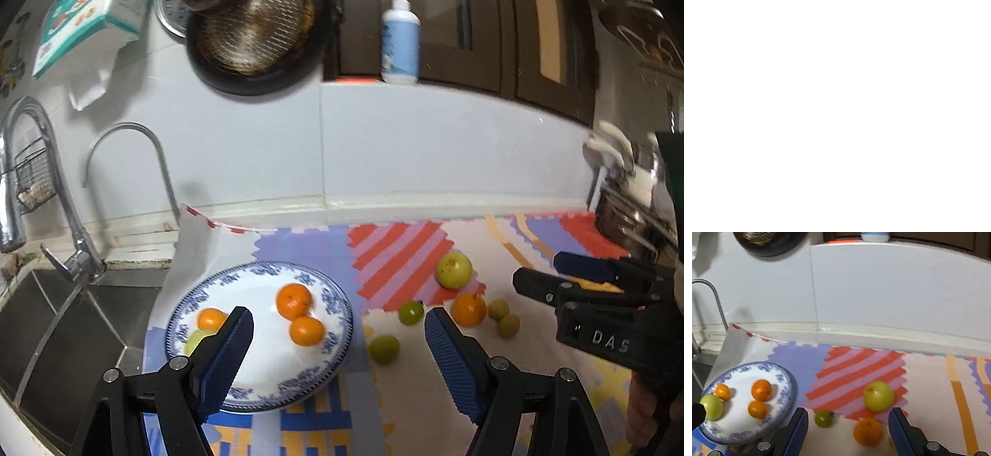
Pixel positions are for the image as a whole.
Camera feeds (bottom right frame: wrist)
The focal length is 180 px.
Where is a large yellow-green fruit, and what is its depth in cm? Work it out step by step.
Position in the image: (879, 395)
Edge pixels: (863, 397), (894, 397)
Apparent span = 894 − 863 = 31 px
Real span ≈ 4.9 cm
Distance = focal length × real span / apparent span = 180 × 4.9 / 31 = 28.5 cm
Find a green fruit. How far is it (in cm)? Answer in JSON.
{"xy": [712, 407], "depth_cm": 24.7}
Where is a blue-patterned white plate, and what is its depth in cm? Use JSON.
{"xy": [784, 393], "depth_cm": 31.3}
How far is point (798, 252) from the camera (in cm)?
32.6
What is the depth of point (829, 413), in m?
0.261
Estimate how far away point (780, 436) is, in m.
0.082
